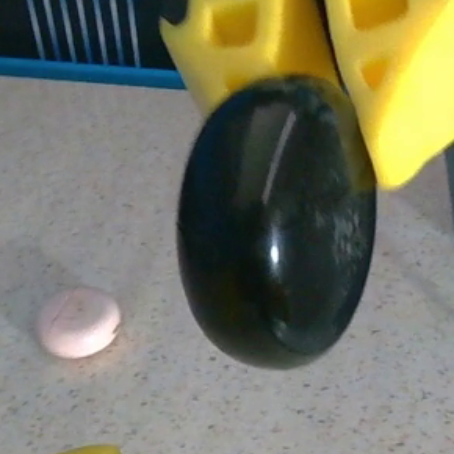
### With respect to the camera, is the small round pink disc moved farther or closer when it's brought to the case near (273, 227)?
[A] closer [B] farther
A

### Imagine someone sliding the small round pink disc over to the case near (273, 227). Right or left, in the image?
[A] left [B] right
B

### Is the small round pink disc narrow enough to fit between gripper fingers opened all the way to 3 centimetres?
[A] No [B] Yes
A

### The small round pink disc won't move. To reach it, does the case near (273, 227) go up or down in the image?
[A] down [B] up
A

